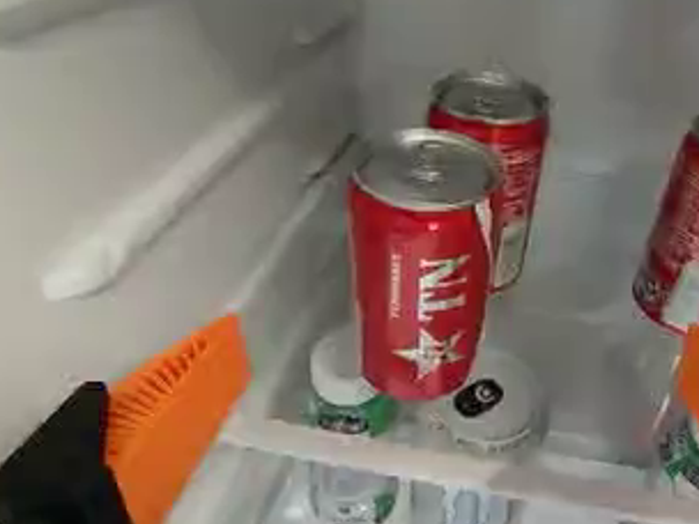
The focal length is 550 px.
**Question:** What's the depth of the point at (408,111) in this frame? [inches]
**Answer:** I'd say 16.2 inches.

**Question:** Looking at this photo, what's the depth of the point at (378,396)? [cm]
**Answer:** The depth is 30.1 centimetres.

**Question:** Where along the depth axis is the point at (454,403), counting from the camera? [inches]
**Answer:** Looks like 10.3 inches.

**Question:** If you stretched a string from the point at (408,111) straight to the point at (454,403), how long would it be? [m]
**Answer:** Just about 0.236 metres.

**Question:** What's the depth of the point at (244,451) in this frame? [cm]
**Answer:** 34.1 centimetres from the camera.

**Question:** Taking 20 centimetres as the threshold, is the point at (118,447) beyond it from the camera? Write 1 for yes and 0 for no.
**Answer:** 0

